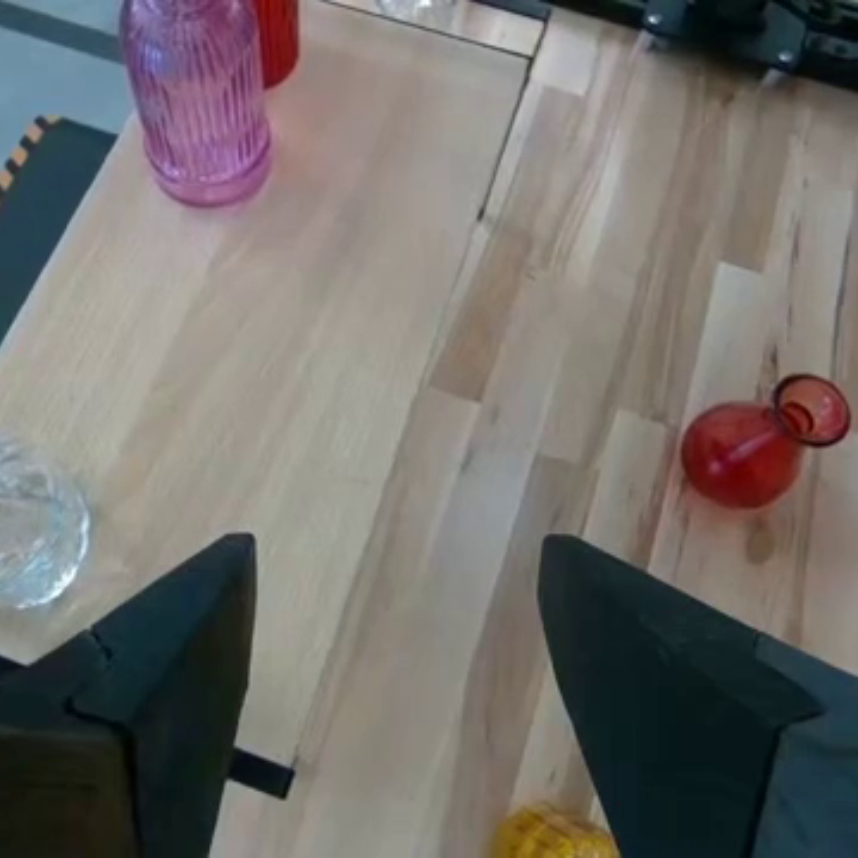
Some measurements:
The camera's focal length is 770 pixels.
**Which direction, right or left, would a robot push the round red vase at column 744, row 444 to get it to the yellow vase at column 542, row 821?**
Left.

**In terms of the image's left and right, which way does the pink ribbed vase at column 187, row 36 go to reach the round red vase at column 744, row 444?**
Right.

**Judging by the image, which way, down or up, should the pink ribbed vase at column 187, row 36 go to reach the yellow vase at column 542, row 821?**
Down.

**The gripper's maximum opening is 10cm. Is the round red vase at column 744, row 444 too wide to go between the fingers?**
Nope.

**As the frame is displayed, does the yellow vase at column 542, row 821 sit down or up from the round red vase at column 744, row 444?**
Down.

